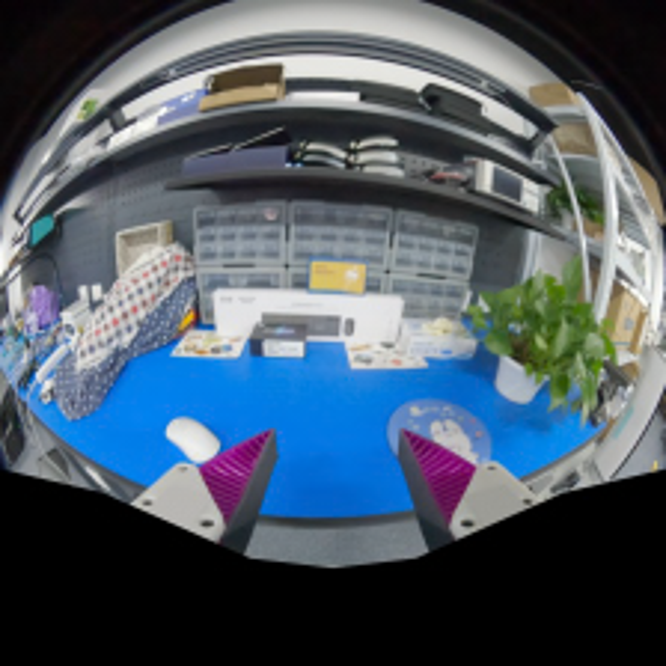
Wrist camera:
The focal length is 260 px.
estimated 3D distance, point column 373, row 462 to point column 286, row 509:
16.3cm
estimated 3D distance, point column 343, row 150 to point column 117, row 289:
78.4cm
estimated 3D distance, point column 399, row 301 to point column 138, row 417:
70.6cm
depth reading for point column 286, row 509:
29.9cm
